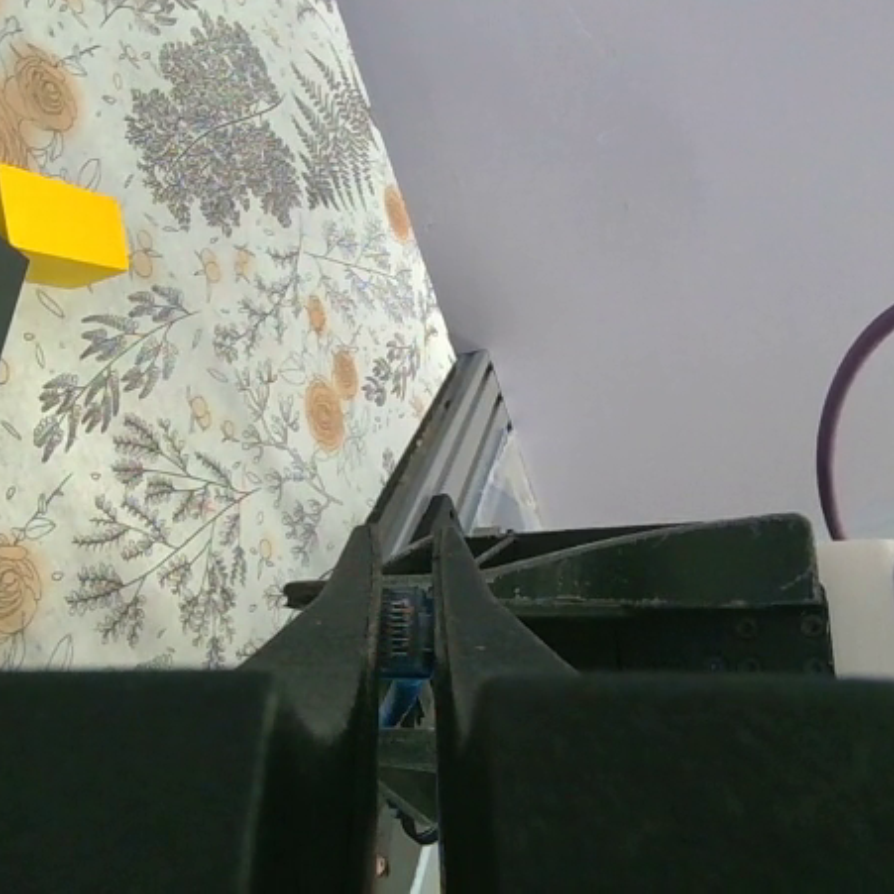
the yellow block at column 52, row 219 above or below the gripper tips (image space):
above
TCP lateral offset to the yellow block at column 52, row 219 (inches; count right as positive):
-4
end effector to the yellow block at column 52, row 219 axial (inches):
5
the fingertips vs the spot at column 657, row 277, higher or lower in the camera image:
lower
